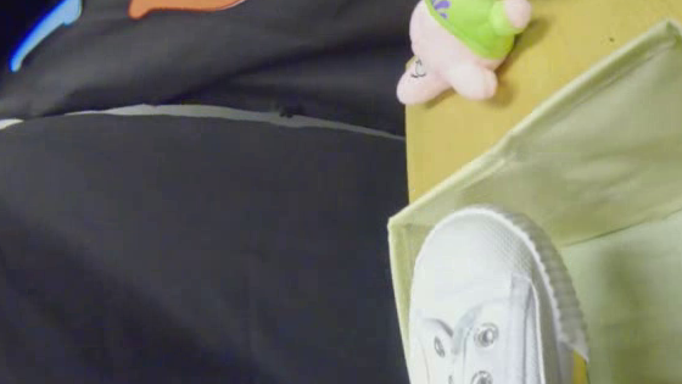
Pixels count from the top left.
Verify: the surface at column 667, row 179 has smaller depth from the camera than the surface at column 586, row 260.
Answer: Yep
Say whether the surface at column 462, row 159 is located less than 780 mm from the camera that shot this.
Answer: Yep
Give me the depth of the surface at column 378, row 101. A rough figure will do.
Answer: About 904 mm
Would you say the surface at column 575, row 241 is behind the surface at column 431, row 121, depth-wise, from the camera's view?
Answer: Nope
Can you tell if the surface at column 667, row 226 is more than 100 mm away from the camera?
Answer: Yep
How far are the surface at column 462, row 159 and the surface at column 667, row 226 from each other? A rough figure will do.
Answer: About 300 mm
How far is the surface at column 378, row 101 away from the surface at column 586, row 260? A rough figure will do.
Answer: About 716 mm
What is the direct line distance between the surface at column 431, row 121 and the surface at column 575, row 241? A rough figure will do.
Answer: About 360 mm
